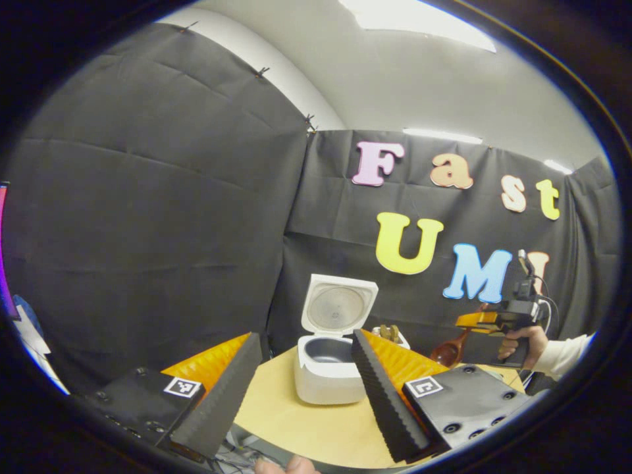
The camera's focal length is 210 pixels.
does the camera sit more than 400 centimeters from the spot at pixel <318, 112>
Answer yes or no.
No
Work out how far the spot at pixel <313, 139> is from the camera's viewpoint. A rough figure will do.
142 centimeters
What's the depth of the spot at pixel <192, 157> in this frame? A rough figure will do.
65 centimeters
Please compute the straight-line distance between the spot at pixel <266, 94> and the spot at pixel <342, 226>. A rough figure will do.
100 centimeters
